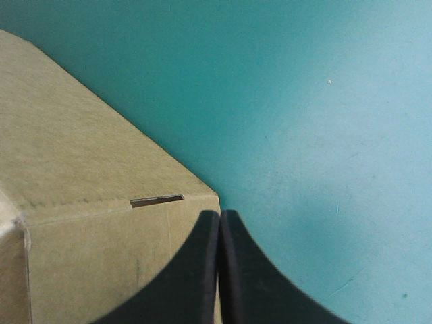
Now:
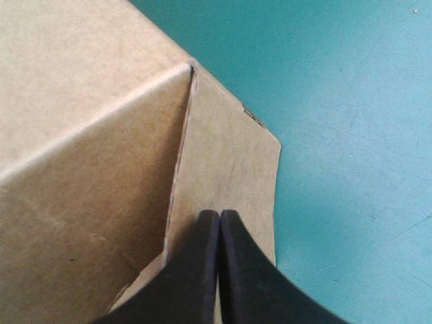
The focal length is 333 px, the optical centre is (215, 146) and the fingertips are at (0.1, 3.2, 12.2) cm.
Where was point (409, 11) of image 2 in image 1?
[323, 81]
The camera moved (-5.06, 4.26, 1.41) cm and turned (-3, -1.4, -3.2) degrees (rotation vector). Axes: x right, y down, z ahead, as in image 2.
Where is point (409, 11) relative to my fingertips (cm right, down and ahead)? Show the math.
Match in image 1: (323, 81)
Lens distortion: small
Without the rotation = (323, 81) rotated by (3, 1.4, 3.2) degrees = (337, 69)
Parallax in x = 337 - 409 = -72 px
Pixels from centre = 337 - 215 = 122 px
Depth = (focal length × move right - pixels from centre × move ahead) / parallax = (333 × (-5.06) - 122 × 1.41) / (-72) = (-1684.98 - 172.02) / (-72) = -1857 / (-72) = 25.8 cm
Right of the camera ≈ 14.9 cm
Down from the camera ≈ -10.3 cm
From the fingertips = (right, down, depth) - fingertips = (14.9, -10.3, 25.8) - (0.1, 3.2, 12.2) = (14.8, -13.5, 13.6) cm
Between the fingers? no
